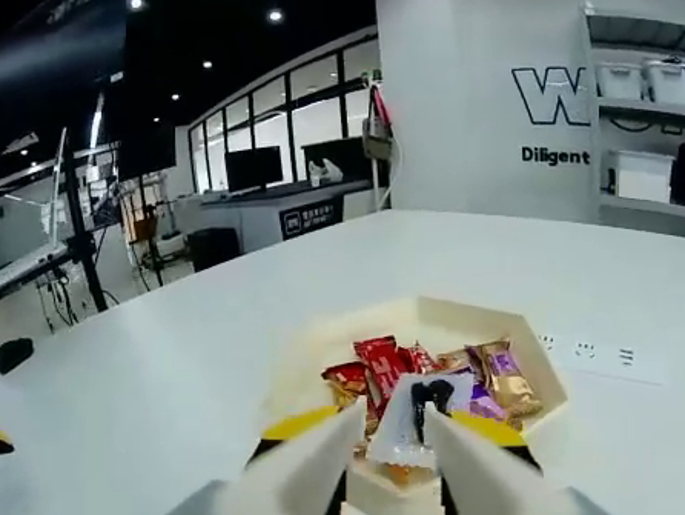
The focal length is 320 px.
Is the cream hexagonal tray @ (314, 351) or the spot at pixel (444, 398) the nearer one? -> spot at pixel (444, 398)
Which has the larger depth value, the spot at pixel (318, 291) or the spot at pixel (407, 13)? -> spot at pixel (407, 13)
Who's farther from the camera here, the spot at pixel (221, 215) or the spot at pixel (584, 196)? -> spot at pixel (221, 215)
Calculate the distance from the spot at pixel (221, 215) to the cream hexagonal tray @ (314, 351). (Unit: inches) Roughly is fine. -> 98
